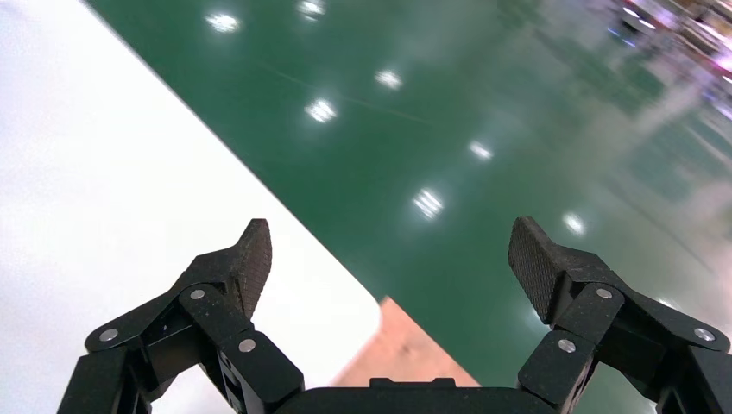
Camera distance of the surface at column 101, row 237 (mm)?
About 506mm
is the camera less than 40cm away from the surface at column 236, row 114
No
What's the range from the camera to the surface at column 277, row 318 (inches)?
About 21.1in
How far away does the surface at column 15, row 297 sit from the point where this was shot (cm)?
About 43.9cm
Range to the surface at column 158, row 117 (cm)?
About 63.8cm
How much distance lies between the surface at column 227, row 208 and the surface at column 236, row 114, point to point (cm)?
About 24.5cm
